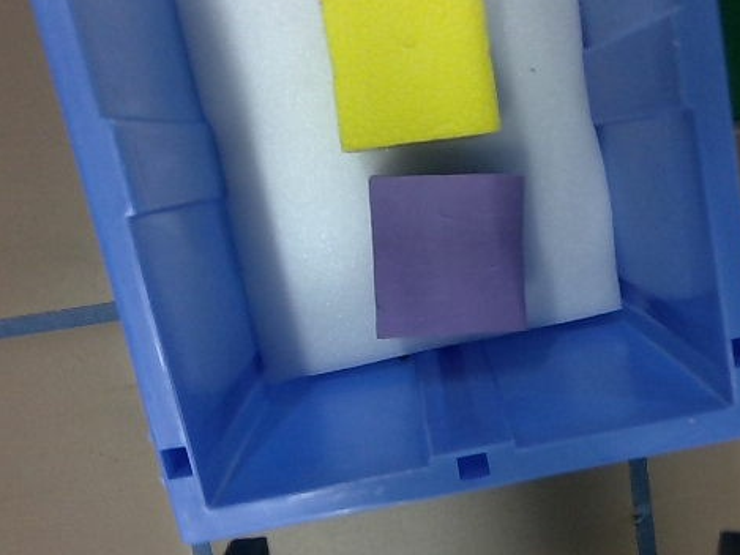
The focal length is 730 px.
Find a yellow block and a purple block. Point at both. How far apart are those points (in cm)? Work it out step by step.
Yellow block: pixel (407, 29), depth ≈ 25.8 cm
Purple block: pixel (447, 230), depth ≈ 27.4 cm
Gap in the image plane ≈ 7.1 cm
Depth gap = 27.4 − 25.8 = 1.6 cm
Distance = √(gap in the image plane² + depth gap²) = √(7.1² + 1.6²) = 7.3 cm
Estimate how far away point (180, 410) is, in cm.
23.6
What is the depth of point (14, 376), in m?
0.373
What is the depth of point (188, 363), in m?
0.249
